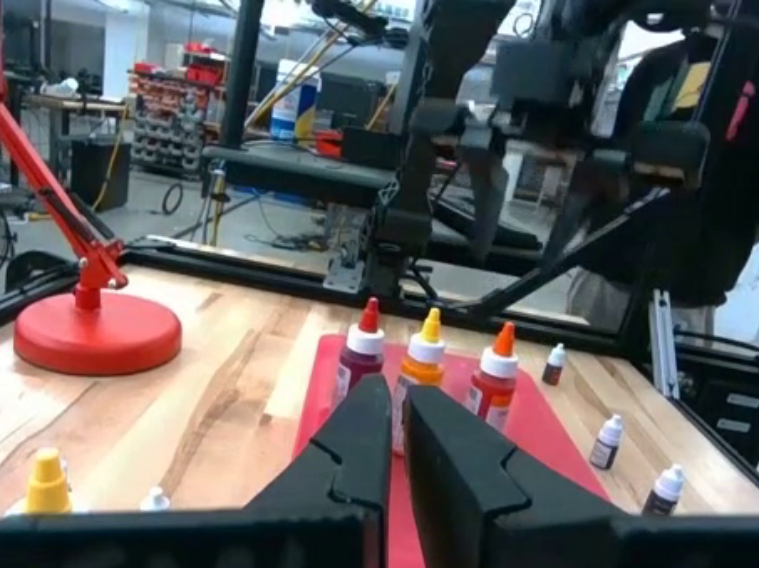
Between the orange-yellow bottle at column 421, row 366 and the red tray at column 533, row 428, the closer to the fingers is the orange-yellow bottle.
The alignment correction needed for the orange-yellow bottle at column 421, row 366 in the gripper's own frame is 4.2 cm to the right and 13.2 cm down.
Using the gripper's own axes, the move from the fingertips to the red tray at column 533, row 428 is 14.6 cm to the right, 20.5 cm down and 31.2 cm forward.
